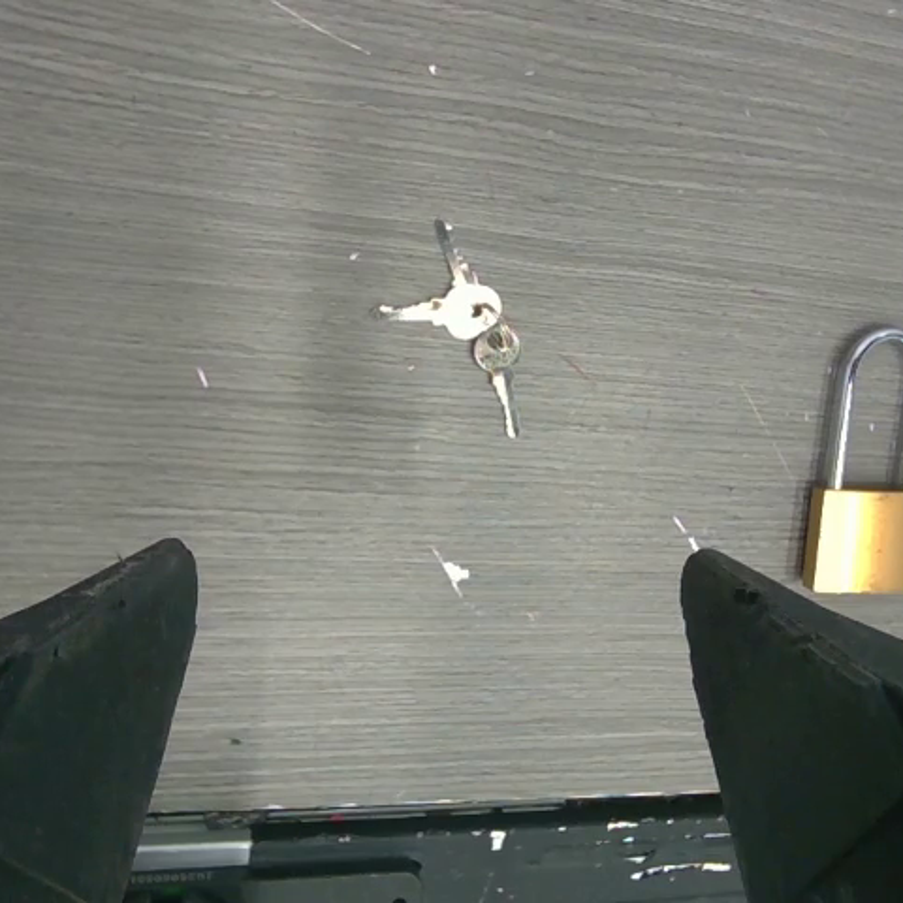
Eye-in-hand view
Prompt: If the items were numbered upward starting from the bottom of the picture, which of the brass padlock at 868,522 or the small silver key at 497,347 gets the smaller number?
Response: the brass padlock

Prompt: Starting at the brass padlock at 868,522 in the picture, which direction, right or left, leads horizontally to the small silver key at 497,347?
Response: left

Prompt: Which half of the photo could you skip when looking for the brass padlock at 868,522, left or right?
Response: left

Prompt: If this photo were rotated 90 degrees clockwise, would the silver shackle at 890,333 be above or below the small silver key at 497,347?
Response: below

